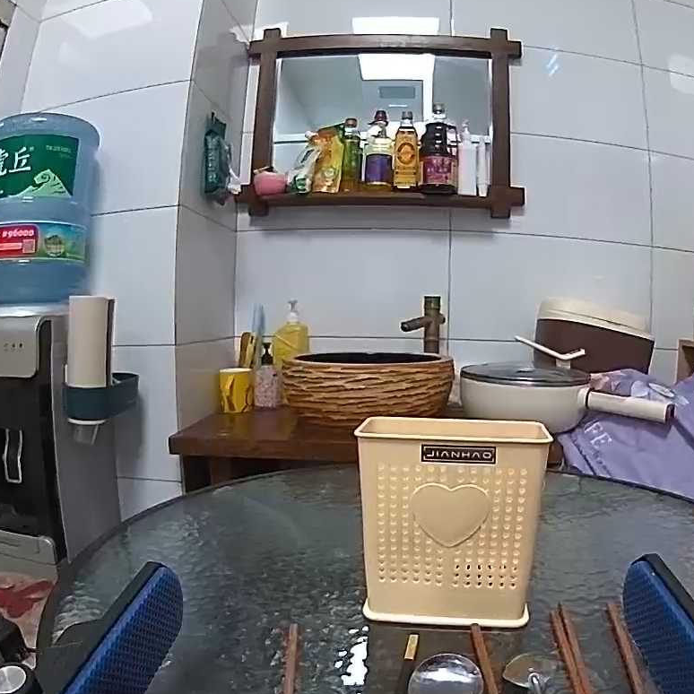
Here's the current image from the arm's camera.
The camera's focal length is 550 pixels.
- width of the cream perforated plastic utensil holder (millimeters)?
- Around 132 mm, I'd say.
- How far off is the cream perforated plastic utensil holder from whoever took this picture (millimeters)?
- It's 402 mm away.
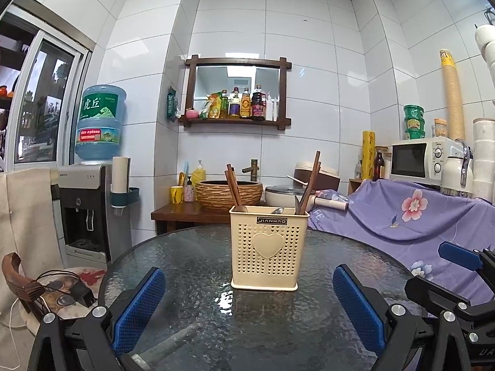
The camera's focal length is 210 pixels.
- width of the cream perforated utensil holder (millimeters)?
- Around 132 mm, I'd say.
- How far off is the microwave from whoever took this picture (millimeters)?
- It's 846 mm away.
